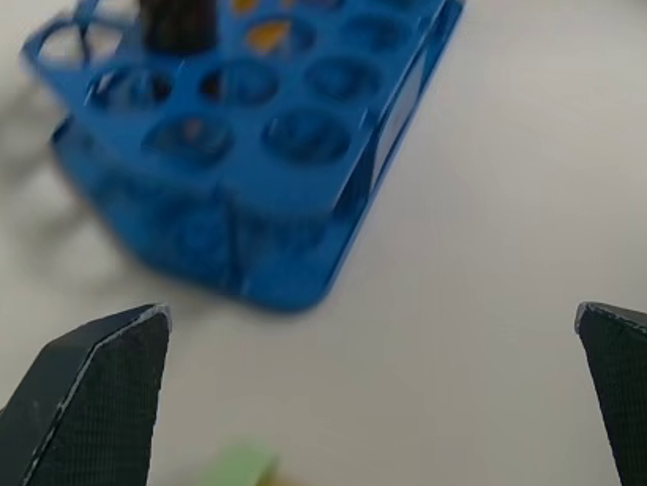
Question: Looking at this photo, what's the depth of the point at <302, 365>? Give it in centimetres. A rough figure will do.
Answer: Estimated at 19 centimetres.

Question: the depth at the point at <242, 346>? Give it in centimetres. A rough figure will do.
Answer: It's 20 centimetres away.

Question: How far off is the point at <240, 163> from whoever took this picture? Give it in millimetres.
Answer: 192 millimetres from the camera.

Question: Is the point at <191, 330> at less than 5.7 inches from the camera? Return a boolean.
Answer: False

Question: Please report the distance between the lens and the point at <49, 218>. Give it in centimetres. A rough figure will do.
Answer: I'd say 23 centimetres.

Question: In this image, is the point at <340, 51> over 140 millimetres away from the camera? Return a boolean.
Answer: True

